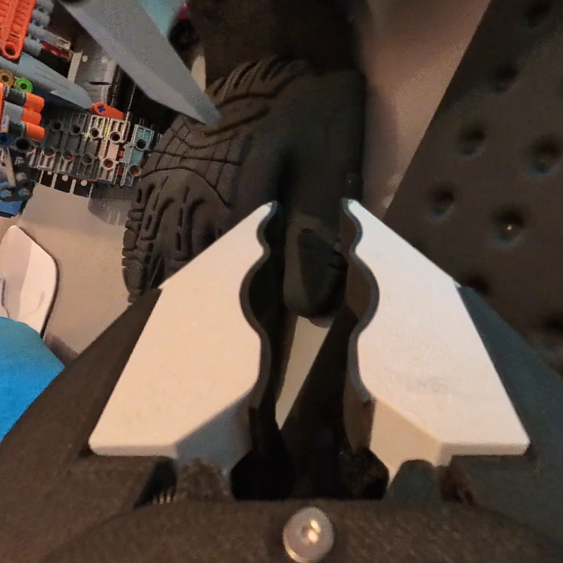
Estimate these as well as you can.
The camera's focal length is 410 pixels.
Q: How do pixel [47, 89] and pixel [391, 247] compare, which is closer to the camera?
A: pixel [391, 247]
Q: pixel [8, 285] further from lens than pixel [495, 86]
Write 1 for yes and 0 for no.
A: 1
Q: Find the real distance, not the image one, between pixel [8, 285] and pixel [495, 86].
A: approximately 0.464 m
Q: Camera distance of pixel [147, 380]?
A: approximately 0.077 m
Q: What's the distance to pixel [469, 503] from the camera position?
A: approximately 0.058 m
